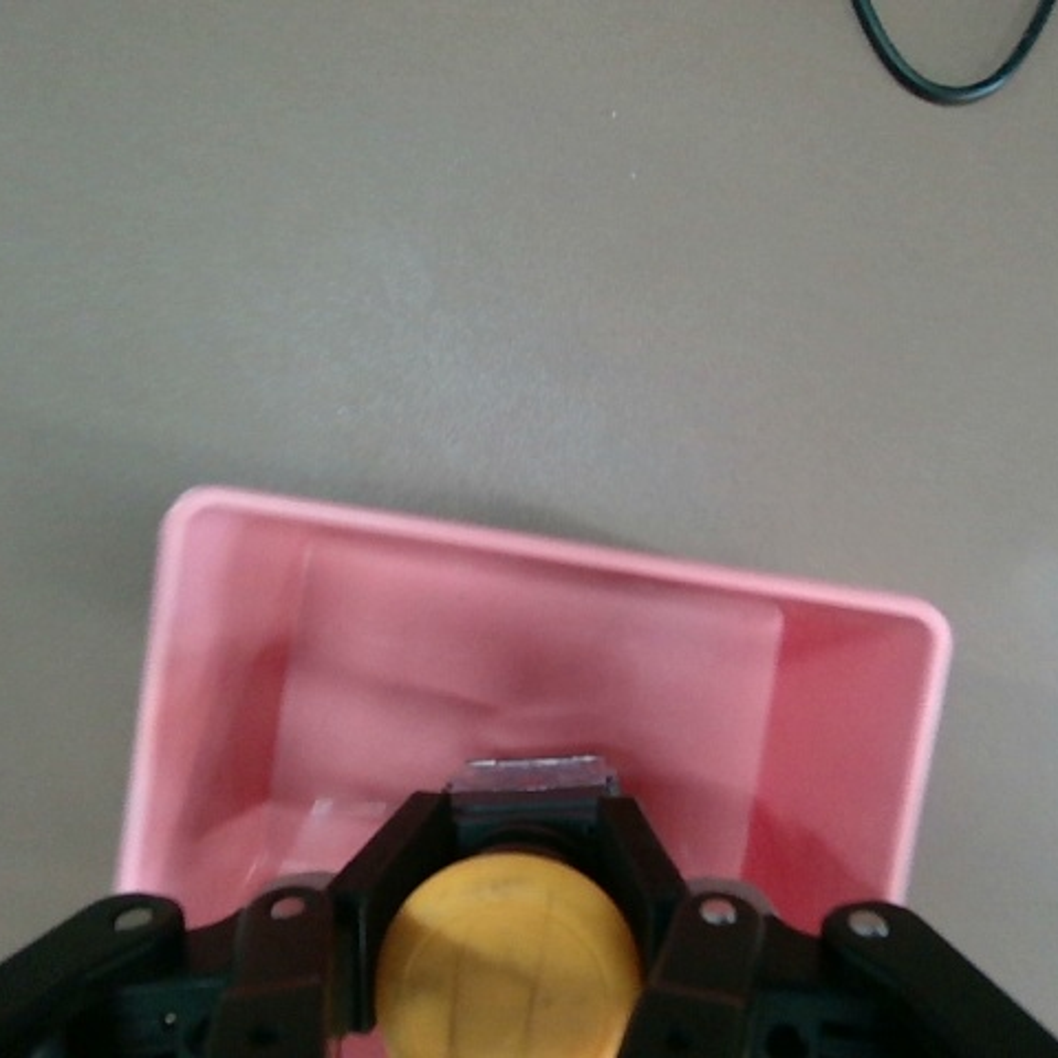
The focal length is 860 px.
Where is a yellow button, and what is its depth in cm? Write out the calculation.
Position in the image: (510, 944)
Edges: (380, 954), (635, 954)
Size in pixels = 635 - 380 = 255 px
Physical size ≈ 3.7 cm
Depth = focal length * physical size / size in pixels = 860 * 3.7 / 255 = 12.5 cm
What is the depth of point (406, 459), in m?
0.22
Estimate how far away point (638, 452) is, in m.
0.22
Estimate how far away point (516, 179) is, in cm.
21.8
